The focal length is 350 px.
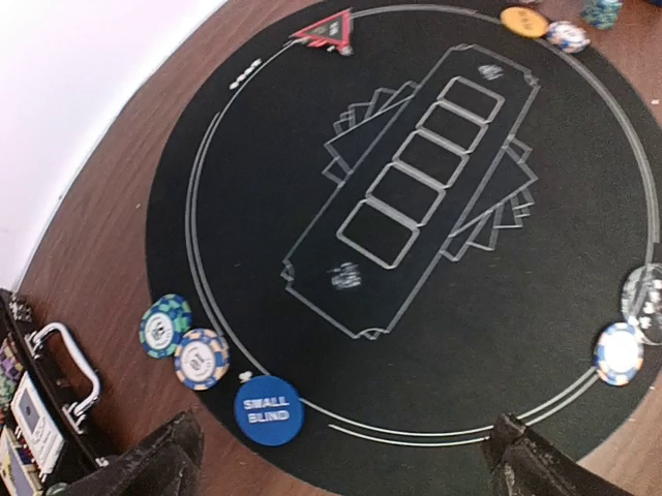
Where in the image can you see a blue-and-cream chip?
(202, 358)

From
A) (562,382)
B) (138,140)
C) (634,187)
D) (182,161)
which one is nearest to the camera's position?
(562,382)

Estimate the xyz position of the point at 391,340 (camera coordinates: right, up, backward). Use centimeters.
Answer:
(3.3, -5.2, -21.7)

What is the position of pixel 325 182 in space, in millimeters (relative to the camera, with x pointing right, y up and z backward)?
(-11, 57, -255)

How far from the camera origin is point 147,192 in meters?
0.29

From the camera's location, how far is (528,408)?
18.8 cm

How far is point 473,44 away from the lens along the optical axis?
27.0cm

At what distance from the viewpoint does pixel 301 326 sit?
229 millimetres

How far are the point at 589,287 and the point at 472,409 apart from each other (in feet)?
0.39

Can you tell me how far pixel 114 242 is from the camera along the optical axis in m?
0.28

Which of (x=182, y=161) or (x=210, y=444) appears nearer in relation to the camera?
(x=210, y=444)

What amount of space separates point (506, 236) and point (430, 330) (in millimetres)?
83

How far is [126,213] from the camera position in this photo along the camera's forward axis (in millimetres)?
287

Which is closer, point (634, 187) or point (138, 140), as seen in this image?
point (634, 187)

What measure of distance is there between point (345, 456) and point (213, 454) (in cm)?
9.8

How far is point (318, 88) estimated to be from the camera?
281 millimetres

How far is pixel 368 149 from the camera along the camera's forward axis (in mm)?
256

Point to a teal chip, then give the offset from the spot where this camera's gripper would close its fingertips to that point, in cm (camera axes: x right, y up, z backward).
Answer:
[166, 324], offset (-12.9, 0.4, -13.8)

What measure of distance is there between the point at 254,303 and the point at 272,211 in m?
0.07
